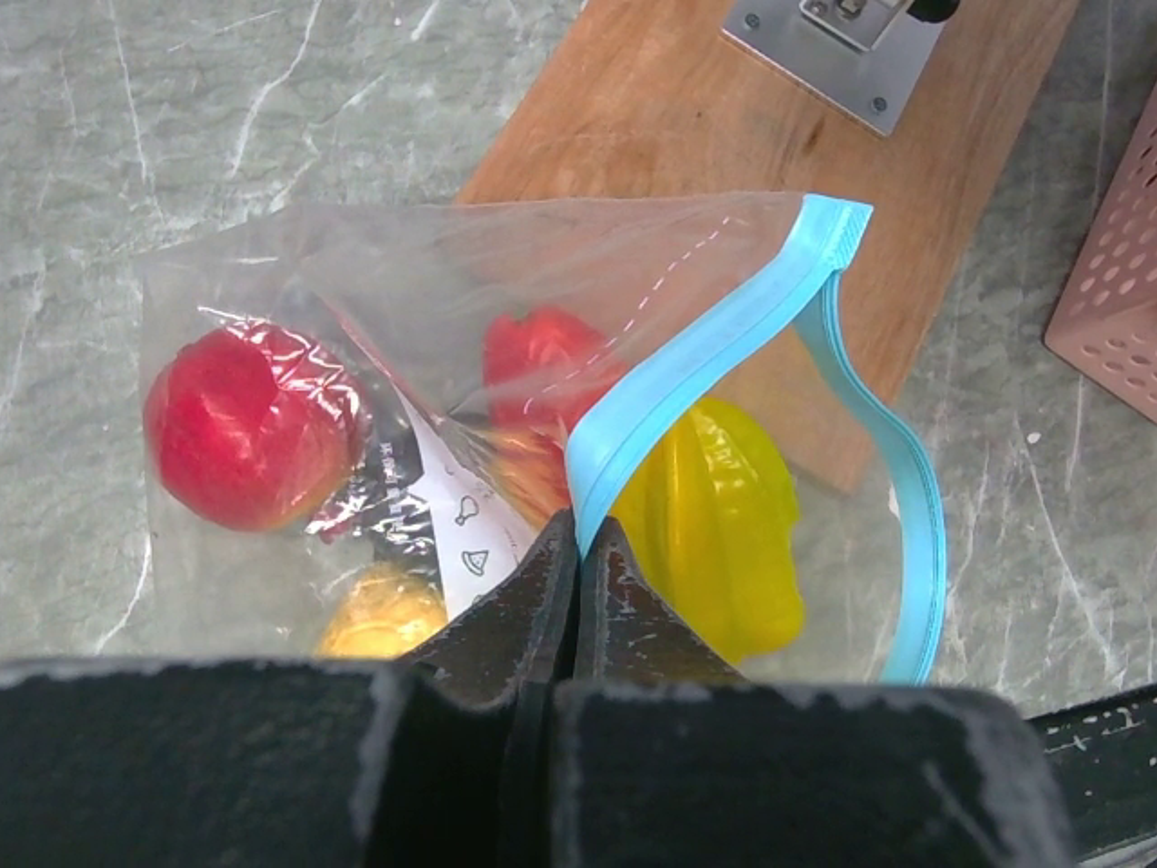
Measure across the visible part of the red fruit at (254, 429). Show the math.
Actual size ≈ 7.1 cm
Edge pixels: (176, 357), (329, 498)
Apparent size = √((329 − 176)² + (498 − 357)²) = 208 px
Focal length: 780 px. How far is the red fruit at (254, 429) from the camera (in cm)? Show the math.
Depth = focal length × actual size ÷ apparent size = 780 × 7.1 ÷ 208 = 26.6 cm
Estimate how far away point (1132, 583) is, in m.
0.400
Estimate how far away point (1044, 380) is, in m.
0.406
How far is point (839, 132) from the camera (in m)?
0.385
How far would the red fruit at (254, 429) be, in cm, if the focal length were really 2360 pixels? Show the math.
Depth = focal length × actual size ÷ apparent size = 2360 × 7.1 ÷ 208 = 80.6 cm
